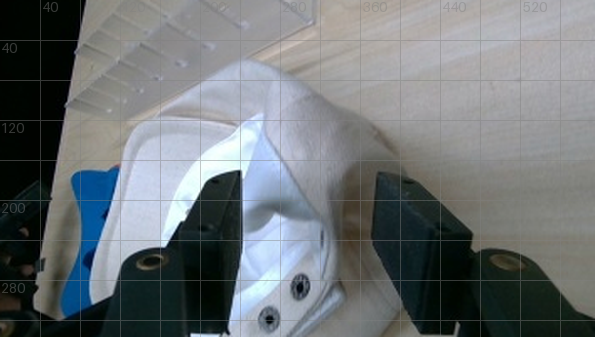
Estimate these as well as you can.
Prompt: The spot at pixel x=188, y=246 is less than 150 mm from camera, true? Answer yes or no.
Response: yes

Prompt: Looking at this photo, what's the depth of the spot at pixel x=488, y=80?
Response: 165 mm

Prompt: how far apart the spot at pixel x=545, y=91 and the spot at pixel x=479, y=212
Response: 54 mm

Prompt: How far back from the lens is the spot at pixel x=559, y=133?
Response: 144 mm

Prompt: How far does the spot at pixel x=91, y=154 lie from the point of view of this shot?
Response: 495 mm

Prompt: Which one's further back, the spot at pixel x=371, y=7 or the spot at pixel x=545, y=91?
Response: the spot at pixel x=371, y=7

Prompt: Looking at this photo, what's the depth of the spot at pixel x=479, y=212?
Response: 157 mm

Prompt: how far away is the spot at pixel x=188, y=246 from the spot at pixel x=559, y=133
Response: 144 mm

